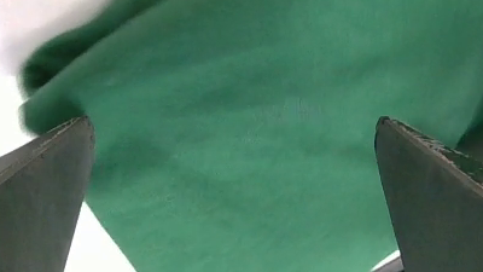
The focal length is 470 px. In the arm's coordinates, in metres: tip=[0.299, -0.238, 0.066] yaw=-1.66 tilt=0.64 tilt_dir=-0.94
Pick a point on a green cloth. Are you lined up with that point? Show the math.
Green cloth: pixel (237, 77)
Going straight down, the gripper lands at: (175, 82)
Gap right in the picture ≈ 0.027 m
Gap up in the picture ≈ -0.005 m
Picture right, in the arm's axes = (cos(yaw), sin(yaw)) = (cos(-1.66), sin(-1.66)) = (-0.089, -0.996)
Picture up, in the arm's axes = (-sin(yaw), cos(yaw)) = (0.996, -0.089)
Move = gap right × picture right + gap up × picture up = 0.027 × (-0.089, -0.996) + (-0.005) × (0.996, -0.089) = (-0.007, -0.026) m
New position = tip + move = (0.299, -0.238) + (-0.007, -0.026) = (0.292, -0.264) m
Length of the move = √((-0.007)² + (-0.026)²) = 0.027 m
Lined up (within 0.02 m)? 0.027 ≥ 0.02, so no
